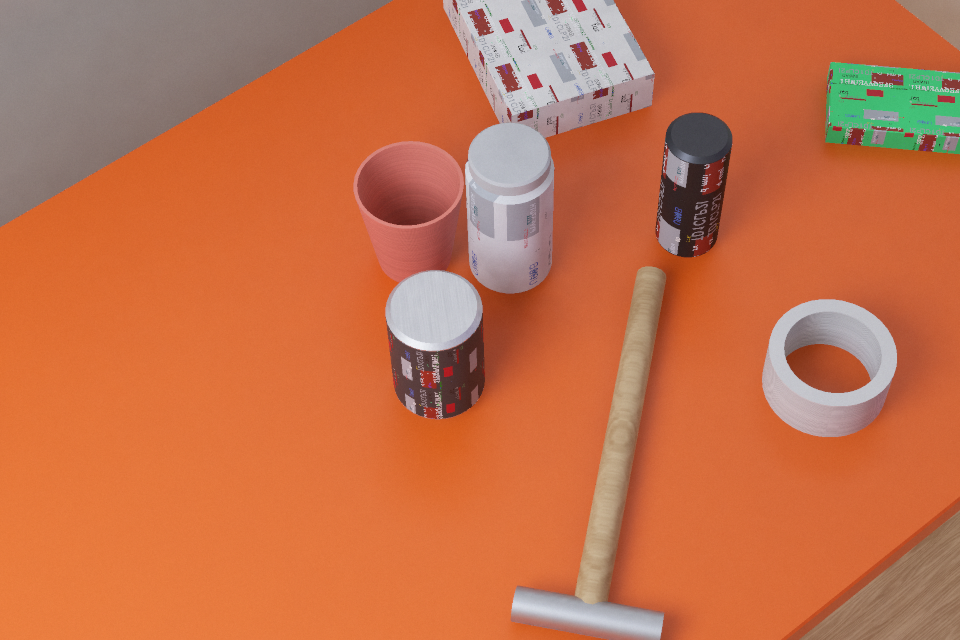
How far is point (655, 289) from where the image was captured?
4.674ft

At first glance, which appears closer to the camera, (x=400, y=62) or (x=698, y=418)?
(x=698, y=418)

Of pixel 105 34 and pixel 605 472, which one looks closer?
pixel 605 472

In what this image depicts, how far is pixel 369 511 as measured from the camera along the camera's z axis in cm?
134.4

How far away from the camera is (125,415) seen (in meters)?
1.397

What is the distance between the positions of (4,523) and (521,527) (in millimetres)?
401

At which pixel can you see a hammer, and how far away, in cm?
[609, 496], 131.9 cm

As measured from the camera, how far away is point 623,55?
153.8 centimetres

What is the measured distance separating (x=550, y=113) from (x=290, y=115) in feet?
0.779

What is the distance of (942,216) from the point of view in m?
1.490

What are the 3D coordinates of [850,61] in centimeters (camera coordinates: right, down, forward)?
(33.9, -23.7, 158.9)

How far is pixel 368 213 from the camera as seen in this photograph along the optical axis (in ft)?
4.532

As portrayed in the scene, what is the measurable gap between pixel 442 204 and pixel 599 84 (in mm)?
186

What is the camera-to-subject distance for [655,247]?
4.848ft

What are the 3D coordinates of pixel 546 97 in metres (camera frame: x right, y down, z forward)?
(0.058, -0.194, 1.513)

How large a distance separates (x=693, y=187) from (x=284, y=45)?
0.662 meters

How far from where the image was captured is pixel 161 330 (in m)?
1.441

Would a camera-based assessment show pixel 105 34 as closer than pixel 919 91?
No
